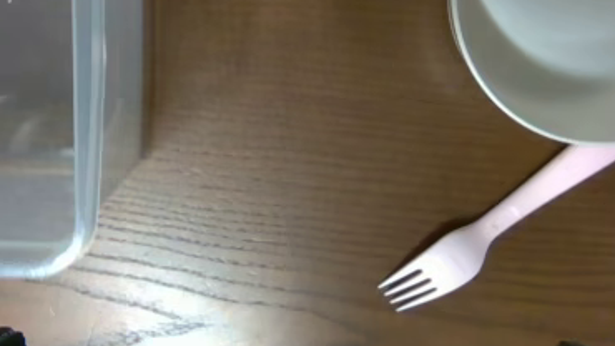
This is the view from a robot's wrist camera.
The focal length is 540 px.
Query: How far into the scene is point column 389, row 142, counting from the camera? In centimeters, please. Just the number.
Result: 25.4
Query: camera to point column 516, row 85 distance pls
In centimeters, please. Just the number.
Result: 24.8
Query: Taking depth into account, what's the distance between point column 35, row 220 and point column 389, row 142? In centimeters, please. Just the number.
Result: 17.5
